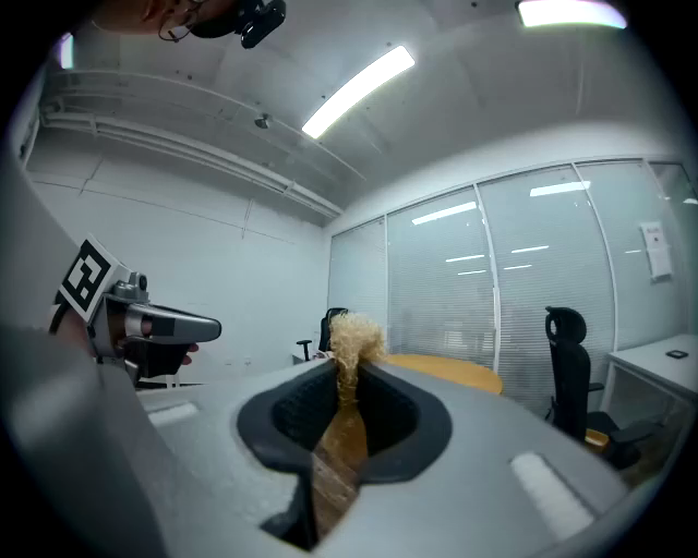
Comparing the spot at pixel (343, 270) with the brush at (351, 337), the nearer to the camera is the brush at (351, 337).
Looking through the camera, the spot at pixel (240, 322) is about 191 cm away.
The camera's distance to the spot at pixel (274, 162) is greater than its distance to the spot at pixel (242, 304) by 35 cm.
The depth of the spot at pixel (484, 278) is 123 cm.
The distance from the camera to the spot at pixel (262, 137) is 179 cm.
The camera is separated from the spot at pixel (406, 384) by 7 cm.
